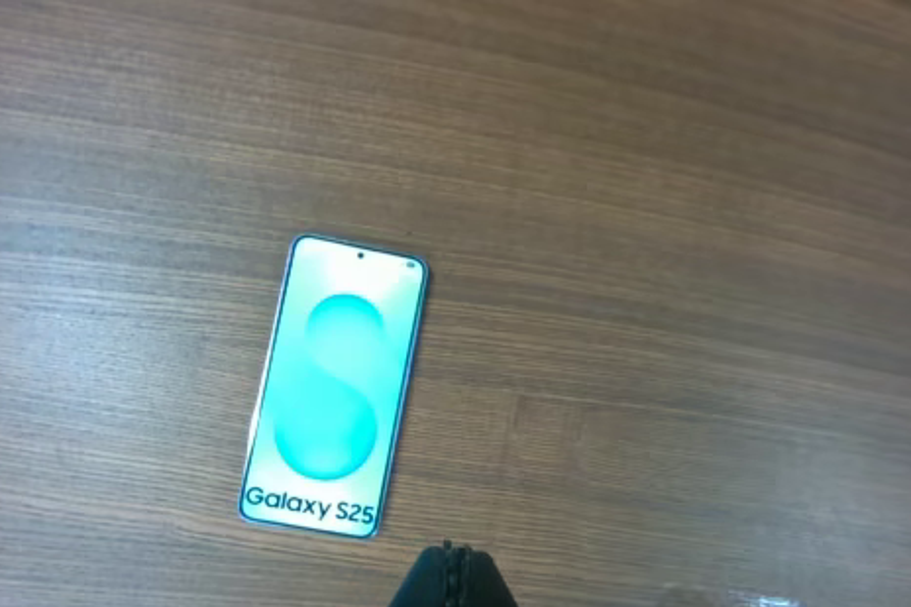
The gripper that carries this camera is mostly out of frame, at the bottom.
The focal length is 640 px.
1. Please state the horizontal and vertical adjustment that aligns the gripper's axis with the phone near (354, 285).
Left by 5.5 cm; down by 3.9 cm
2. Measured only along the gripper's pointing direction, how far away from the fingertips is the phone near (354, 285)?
23.7 cm
